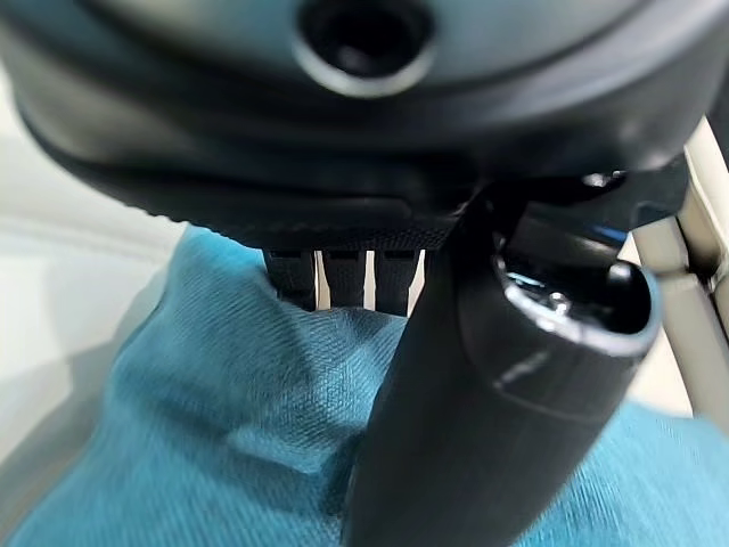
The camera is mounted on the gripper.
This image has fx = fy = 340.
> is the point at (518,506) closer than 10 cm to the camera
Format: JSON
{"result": true}
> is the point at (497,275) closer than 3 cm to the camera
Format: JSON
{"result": false}
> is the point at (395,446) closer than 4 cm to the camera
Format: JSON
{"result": false}
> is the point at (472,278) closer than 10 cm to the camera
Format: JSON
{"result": true}
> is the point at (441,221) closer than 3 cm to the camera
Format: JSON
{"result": false}
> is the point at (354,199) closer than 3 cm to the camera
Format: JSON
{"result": false}
